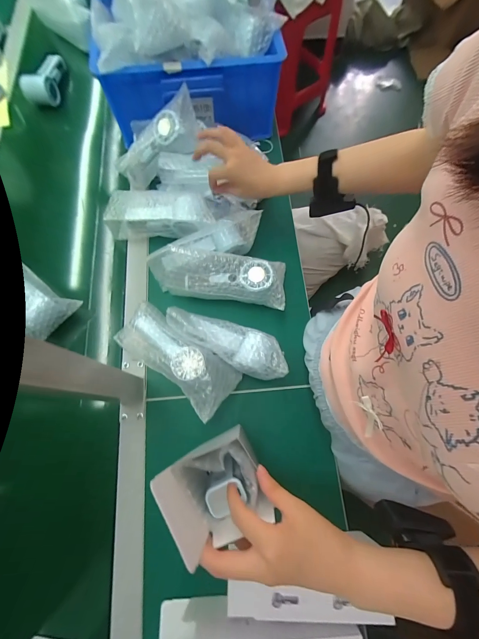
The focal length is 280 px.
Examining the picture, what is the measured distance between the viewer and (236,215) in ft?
1.650

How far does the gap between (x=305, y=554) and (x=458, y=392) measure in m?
0.176

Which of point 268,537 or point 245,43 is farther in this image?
point 245,43

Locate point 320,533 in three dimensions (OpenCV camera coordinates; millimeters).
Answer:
(69, 183, 242)

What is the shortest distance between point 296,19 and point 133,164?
1385 mm

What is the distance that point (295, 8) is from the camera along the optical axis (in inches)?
48.03

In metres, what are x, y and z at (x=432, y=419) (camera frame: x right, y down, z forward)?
(0.123, 0.063, 0.180)

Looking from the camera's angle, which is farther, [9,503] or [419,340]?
[9,503]

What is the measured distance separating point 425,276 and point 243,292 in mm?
316

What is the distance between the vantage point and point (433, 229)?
17.8cm

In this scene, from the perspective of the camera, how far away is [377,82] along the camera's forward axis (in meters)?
1.960

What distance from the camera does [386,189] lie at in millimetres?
389

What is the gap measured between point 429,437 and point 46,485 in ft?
2.547

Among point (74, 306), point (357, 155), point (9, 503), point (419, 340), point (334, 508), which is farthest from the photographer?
point (9, 503)

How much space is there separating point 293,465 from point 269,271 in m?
0.320

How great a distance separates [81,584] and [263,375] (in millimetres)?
504

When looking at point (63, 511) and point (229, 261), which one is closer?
point (229, 261)

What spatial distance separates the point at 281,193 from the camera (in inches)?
17.53

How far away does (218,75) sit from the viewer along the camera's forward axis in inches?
20.15

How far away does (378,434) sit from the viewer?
0.281 m

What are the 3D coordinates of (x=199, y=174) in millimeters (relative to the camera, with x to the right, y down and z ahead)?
(-74, -266, 522)

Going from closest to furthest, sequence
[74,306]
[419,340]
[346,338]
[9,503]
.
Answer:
[419,340] < [346,338] < [74,306] < [9,503]

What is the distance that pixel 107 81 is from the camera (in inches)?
19.38
